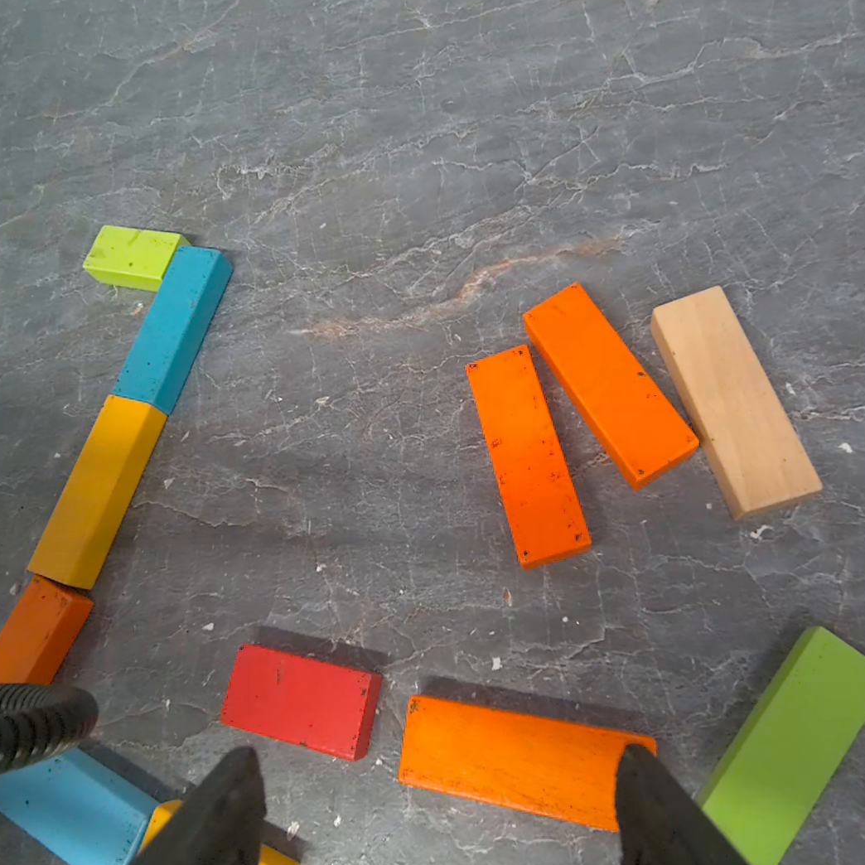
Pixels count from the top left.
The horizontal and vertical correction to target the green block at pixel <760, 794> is 0.10 m right and 0.08 m down.
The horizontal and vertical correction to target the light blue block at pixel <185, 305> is 0.14 m left and 0.03 m up.
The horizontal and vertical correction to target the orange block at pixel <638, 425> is 0.08 m right and 0.00 m up.
